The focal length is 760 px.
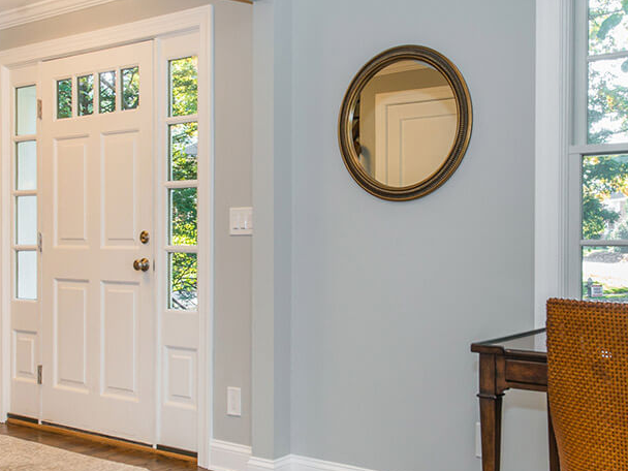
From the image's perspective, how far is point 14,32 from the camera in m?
4.61

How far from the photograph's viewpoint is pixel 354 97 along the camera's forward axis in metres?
3.15

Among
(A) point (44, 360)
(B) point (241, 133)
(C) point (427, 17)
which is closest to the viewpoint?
(C) point (427, 17)

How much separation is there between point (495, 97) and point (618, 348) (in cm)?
137

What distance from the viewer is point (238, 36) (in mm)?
3545

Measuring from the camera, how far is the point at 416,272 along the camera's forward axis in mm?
2995

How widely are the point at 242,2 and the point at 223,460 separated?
6.94 feet

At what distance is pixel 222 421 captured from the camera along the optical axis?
3.56 meters

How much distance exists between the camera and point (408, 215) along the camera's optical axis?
3020 millimetres

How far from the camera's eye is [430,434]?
2.94m

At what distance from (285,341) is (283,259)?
359 millimetres

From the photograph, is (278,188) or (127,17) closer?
(278,188)

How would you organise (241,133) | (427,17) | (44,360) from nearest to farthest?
(427,17), (241,133), (44,360)

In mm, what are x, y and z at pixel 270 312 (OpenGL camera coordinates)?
(-187, -333, -3278)

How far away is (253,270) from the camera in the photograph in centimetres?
336

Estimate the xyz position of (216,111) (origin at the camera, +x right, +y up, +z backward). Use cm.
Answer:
(-46, 59, -363)

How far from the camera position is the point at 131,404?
399 cm

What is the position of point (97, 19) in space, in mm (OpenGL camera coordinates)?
(-1159, 1162, -4180)

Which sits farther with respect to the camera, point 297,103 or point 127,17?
point 127,17

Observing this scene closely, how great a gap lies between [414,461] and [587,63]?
1644mm

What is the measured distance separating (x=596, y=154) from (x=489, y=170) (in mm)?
387

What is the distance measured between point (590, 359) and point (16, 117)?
395cm

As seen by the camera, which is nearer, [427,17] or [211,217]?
[427,17]
